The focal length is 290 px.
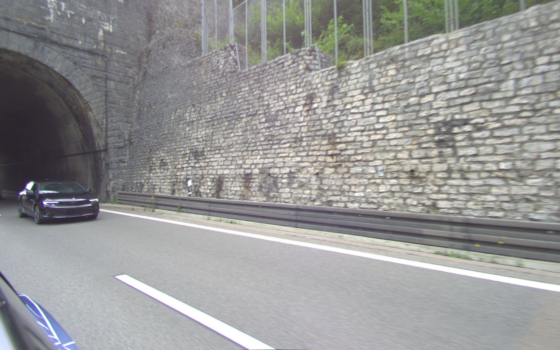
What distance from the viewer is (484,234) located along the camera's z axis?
5242mm

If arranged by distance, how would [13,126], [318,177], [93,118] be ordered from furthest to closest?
[13,126] → [93,118] → [318,177]

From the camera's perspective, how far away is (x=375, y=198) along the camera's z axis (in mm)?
7175

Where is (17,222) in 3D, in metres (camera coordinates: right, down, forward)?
(-9.19, 1.68, 10.36)

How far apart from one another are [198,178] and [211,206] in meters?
2.16

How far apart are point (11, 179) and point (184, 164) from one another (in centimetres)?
3230

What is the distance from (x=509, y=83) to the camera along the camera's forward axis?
5889mm

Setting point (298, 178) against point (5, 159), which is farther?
point (5, 159)

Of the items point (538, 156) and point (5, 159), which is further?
point (5, 159)

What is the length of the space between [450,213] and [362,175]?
2.17 m

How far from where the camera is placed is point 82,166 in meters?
19.4

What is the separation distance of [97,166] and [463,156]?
61.6ft

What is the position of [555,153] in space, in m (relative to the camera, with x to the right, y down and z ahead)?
(4.99, -0.36, 5.19)

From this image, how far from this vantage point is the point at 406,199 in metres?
6.69

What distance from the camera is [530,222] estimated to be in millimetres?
4845

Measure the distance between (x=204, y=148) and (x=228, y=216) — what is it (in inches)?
151

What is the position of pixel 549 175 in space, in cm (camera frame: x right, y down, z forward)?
(486, 2, 518)

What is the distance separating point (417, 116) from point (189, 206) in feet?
28.0

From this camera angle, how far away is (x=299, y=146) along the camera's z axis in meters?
9.04

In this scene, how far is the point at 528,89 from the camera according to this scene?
5618 millimetres

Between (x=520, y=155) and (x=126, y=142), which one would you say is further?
(x=126, y=142)

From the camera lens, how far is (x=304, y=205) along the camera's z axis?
26.7 feet

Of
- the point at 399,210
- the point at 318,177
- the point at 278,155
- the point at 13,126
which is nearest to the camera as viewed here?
the point at 399,210
